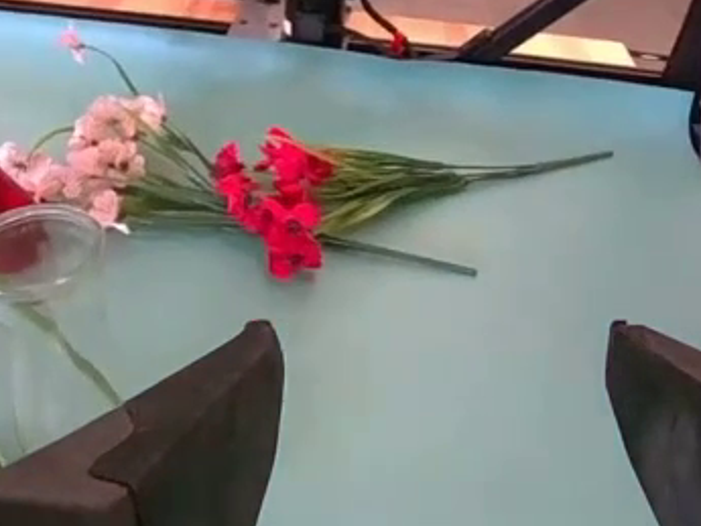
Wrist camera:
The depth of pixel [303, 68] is sixty centimetres.
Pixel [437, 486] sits thirty-three centimetres from the camera.
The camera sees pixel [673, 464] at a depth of nine centimetres.
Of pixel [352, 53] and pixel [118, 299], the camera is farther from pixel [352, 53].
